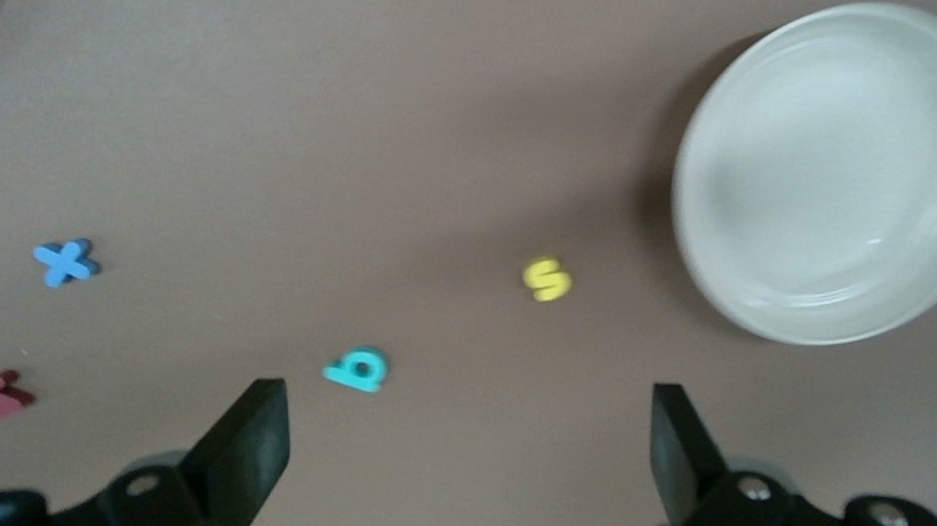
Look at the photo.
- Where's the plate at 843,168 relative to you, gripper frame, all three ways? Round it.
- Move the gripper 8 inches right, 1 inch up and 8 inches forward.
